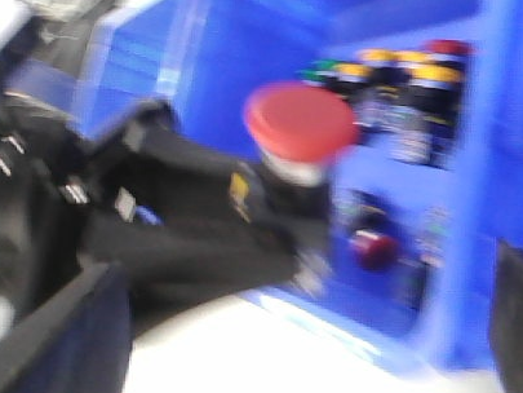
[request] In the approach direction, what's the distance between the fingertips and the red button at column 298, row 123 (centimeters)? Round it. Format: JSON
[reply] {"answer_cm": 10}
